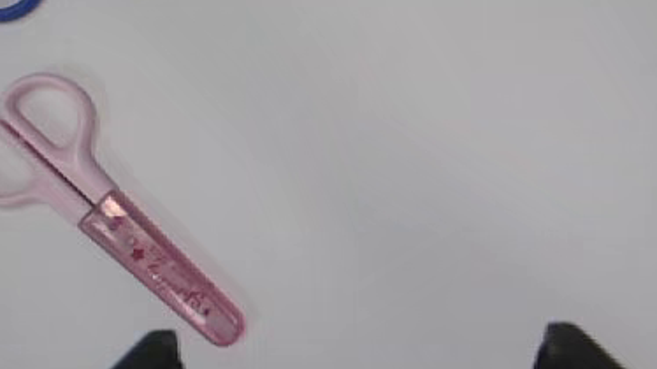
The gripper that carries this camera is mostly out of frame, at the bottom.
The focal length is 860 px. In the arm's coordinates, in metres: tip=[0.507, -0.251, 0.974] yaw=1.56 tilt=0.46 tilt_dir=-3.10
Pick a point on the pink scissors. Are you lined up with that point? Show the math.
Pink scissors: pixel (71, 181)
Going straight down, the gripper lands at: (357, 256)
Error right in the image ≈ -0.103 m
Error up in the image ≈ 0.028 m
Image right, in the arm's axes = (cos(yaw), sin(yaw)) = (cos(1.56), sin(1.56)) = (0.011, 1.000)
Image up, in the arm's axes = (-sin(yaw), cos(yaw)) = (-1.000, 0.011)
Move = error right × image right + error up × image up = -0.103 × (0.011, 1.000) + 0.028 × (-1.000, 0.011) = (-0.029, -0.103) m
New position = tip + move = (0.507, -0.251) + (-0.029, -0.103) = (0.478, -0.354) m
Distance to move = √((-0.029)² + (-0.103)²) = 0.107 m
Lined up (within 0.02 m)? 0.107 ≥ 0.02, so no
